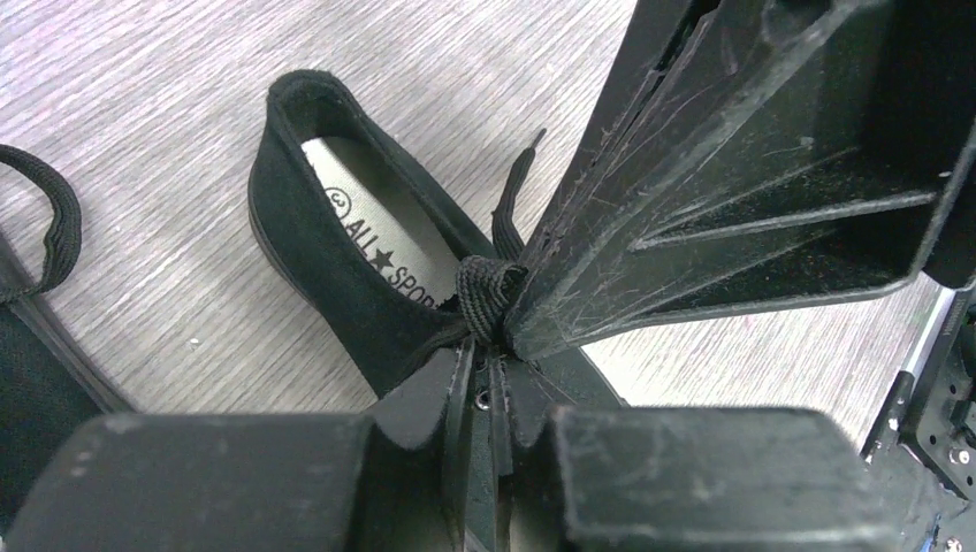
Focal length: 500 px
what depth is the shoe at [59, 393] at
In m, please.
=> The shoe at [59, 393] sits about 0.142 meters away.
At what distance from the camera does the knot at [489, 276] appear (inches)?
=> Estimated at 4.2 inches.
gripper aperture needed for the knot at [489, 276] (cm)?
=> It measures about 1.2 centimeters.
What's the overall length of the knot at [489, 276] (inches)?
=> I'd put the knot at [489, 276] at 0.7 inches.
